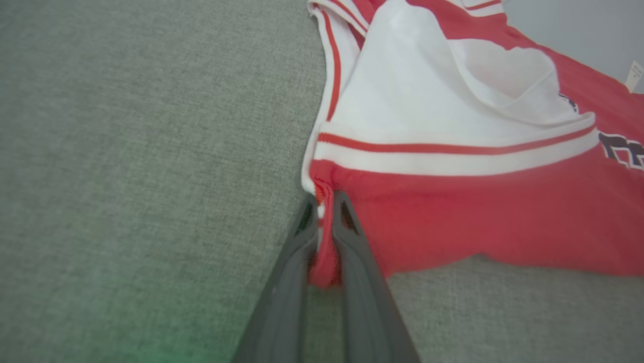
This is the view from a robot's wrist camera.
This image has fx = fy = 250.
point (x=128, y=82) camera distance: 4.1 inches
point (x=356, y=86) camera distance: 5.1 inches
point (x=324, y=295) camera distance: 3.5 inches
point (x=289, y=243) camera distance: 3.1 inches
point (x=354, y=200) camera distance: 4.1 inches
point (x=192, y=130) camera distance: 4.0 inches
